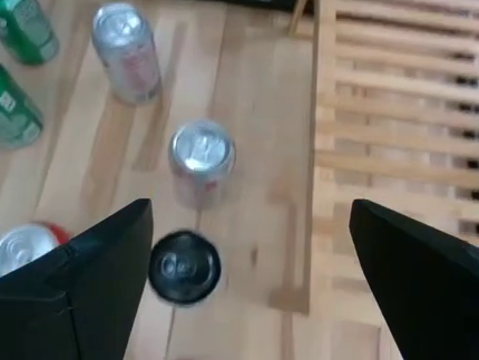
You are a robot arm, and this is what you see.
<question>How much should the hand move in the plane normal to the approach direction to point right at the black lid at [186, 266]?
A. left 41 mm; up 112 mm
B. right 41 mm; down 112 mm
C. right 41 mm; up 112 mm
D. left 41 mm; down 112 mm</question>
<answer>D</answer>
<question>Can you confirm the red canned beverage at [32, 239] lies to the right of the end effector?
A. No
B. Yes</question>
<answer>A</answer>
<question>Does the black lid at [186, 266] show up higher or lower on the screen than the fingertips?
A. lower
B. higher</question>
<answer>A</answer>
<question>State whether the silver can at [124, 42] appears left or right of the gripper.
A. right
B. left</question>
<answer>B</answer>
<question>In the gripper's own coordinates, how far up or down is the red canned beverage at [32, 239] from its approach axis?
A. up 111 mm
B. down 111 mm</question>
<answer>B</answer>
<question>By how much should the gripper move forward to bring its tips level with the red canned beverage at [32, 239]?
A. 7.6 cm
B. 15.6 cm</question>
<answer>B</answer>
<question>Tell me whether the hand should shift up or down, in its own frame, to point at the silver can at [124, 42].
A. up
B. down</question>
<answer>A</answer>
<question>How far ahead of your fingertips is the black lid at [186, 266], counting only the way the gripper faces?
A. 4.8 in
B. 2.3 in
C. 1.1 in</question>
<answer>A</answer>
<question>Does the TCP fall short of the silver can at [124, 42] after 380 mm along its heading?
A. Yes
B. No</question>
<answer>B</answer>
